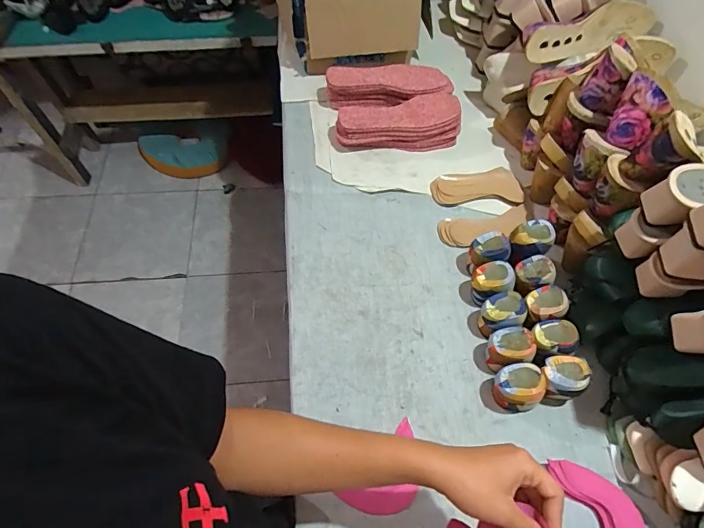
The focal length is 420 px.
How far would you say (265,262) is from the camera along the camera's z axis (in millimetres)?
1500

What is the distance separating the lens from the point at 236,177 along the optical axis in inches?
65.54

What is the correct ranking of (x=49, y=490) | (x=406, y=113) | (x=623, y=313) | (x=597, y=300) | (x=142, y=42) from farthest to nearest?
(x=142, y=42)
(x=406, y=113)
(x=597, y=300)
(x=623, y=313)
(x=49, y=490)

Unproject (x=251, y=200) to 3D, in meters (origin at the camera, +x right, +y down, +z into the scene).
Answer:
(-0.394, -0.250, 1.638)

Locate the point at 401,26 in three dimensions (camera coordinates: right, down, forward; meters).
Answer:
(0.105, -0.501, 0.882)

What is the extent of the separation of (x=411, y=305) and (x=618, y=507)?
365mm

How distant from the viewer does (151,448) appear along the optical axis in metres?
0.226

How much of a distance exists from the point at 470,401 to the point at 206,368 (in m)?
0.391

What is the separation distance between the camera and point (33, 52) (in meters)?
1.083

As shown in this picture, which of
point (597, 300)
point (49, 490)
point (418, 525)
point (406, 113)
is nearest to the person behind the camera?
point (49, 490)

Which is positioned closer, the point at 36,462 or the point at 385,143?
the point at 36,462

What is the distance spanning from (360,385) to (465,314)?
203 millimetres

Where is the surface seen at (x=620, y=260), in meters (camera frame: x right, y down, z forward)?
(0.370, -0.005, 0.576)

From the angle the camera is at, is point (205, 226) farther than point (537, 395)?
Yes

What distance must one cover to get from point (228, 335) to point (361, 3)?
1.012 m

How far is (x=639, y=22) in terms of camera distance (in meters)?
0.742

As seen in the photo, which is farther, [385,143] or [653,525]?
[385,143]

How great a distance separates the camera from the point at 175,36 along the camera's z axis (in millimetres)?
1168

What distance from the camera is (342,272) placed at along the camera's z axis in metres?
0.684

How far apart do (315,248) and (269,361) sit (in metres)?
0.711

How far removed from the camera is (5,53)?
108.2cm

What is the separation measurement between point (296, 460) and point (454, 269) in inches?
17.28

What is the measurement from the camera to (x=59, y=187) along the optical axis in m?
1.556
